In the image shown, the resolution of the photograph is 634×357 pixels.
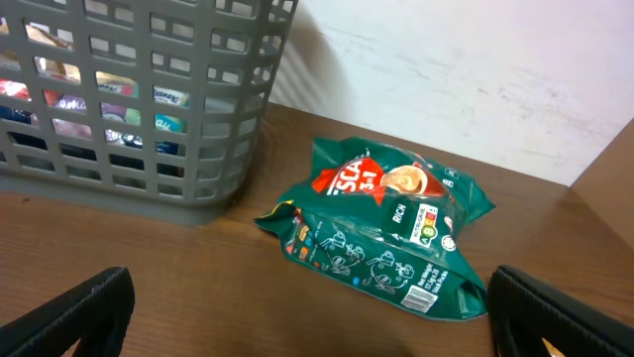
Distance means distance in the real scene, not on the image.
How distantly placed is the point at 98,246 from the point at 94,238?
1.1 centimetres

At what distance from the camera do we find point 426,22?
51.9 cm

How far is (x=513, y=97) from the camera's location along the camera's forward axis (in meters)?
0.577

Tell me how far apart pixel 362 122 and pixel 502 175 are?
29.6 cm

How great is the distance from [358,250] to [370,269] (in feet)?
0.072

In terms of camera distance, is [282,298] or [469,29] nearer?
[282,298]

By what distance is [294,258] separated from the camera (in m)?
0.314

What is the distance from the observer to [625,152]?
1.898 ft

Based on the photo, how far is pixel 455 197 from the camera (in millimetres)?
341

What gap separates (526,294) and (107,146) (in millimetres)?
287

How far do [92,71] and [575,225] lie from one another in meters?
0.690

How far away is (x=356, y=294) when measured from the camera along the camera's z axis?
305 mm

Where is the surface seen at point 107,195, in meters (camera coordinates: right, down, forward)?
(-0.194, 0.018, 0.299)

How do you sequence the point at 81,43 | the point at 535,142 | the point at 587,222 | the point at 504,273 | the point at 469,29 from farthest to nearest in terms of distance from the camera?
the point at 535,142, the point at 587,222, the point at 469,29, the point at 81,43, the point at 504,273

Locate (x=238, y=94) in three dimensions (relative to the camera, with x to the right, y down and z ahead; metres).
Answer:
(-0.057, -0.062, 0.240)

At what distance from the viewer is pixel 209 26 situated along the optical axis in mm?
192

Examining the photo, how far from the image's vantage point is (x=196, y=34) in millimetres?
194

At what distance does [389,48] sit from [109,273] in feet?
1.811

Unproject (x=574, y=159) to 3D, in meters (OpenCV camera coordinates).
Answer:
(0.520, -0.036, 0.637)

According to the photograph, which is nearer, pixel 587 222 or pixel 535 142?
pixel 587 222

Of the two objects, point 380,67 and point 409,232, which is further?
point 380,67

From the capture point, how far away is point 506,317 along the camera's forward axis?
3.39 inches

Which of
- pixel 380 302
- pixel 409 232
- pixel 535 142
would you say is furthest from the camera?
pixel 535 142
